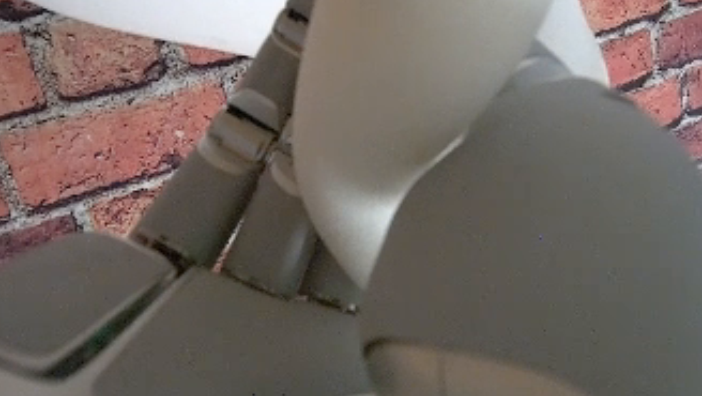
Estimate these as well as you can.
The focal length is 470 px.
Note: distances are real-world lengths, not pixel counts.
straight-line distance point 133,146 to point 155,43	8.4 cm
camera-to-point 16,75 distance	38.4 cm
point 133,146 depth from viewpoint	41.9 cm
estimated 3D distance, point 16,75 to point 58,198	9.4 cm
camera-to-point 58,198 distance	40.8 cm
lens-to-point 1,225 distance	39.8 cm
point 155,43 camera depth	41.3 cm
lens-to-point 39,48 distance	38.6 cm
